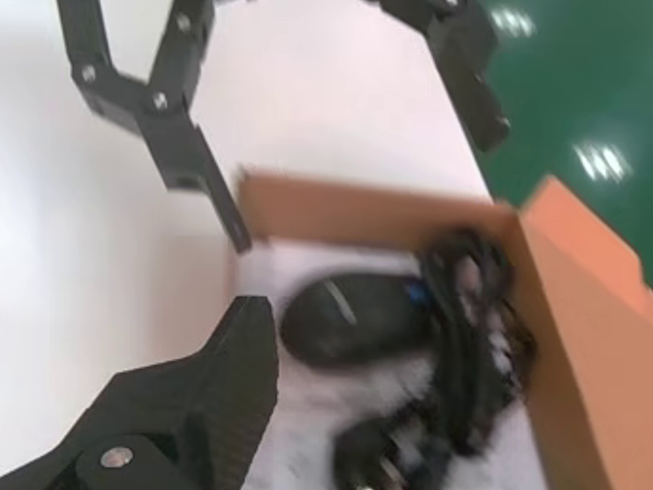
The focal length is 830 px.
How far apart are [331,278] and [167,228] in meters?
0.110

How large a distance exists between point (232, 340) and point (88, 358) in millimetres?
332

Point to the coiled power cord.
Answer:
[471,333]

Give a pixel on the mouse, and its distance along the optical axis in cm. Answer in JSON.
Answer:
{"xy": [350, 320], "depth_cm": 45.0}

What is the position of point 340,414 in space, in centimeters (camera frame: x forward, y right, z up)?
(43.2, 0.9, -8.8)

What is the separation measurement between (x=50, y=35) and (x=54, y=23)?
0.052 ft

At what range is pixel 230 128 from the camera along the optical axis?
59.0cm

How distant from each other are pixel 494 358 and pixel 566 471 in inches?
2.97

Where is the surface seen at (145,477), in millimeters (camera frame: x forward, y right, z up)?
(100, -20, -27)

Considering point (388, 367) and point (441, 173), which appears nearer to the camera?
point (388, 367)

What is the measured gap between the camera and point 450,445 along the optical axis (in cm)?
41.4

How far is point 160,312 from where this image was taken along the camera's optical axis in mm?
472

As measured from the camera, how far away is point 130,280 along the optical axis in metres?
0.485

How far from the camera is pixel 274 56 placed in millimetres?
659

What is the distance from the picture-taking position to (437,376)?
0.438m

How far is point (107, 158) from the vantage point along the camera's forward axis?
1.817ft

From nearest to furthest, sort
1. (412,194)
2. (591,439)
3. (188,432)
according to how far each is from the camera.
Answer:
(188,432), (591,439), (412,194)

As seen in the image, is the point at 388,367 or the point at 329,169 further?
the point at 329,169

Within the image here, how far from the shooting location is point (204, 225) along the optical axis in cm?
52.2
